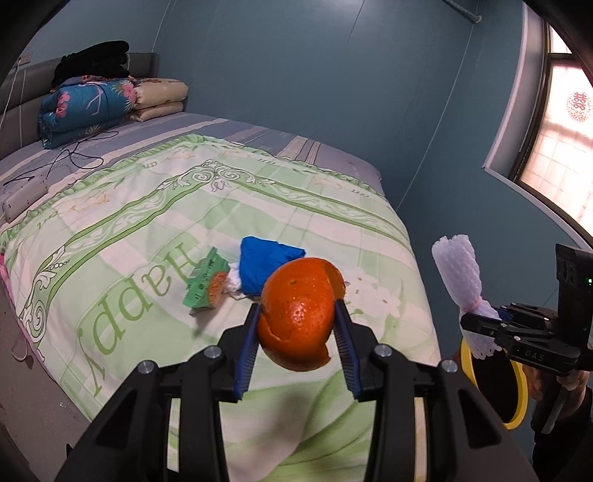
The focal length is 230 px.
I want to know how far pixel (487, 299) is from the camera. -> around 57.0 cm
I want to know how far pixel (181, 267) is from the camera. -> around 33.0 cm
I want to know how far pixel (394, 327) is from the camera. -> around 33.4 cm
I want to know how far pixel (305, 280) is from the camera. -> around 11.6 cm
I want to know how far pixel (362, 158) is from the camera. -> around 163.1 cm
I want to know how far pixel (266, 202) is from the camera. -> around 56.7 cm
